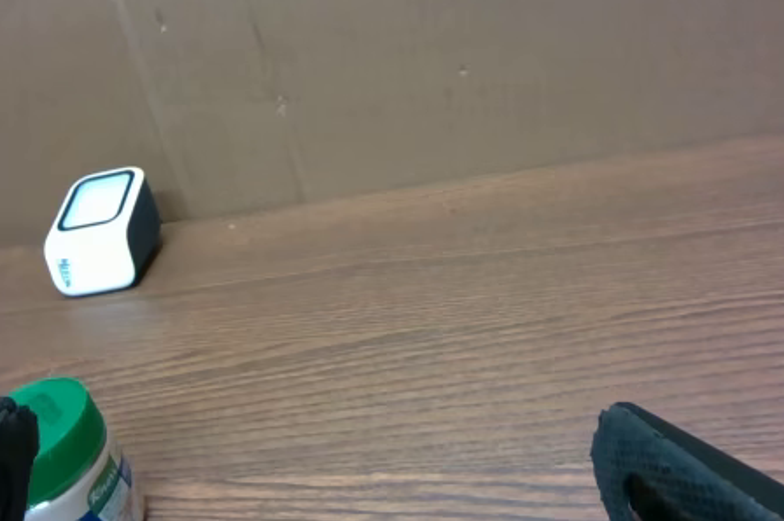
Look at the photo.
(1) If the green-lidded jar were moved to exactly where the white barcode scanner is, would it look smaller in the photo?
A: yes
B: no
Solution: A: yes
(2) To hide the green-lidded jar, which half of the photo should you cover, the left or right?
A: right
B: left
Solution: B: left
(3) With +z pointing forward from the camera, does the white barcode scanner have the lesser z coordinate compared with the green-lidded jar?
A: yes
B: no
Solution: B: no
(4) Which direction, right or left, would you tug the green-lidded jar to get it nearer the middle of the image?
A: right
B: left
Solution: A: right
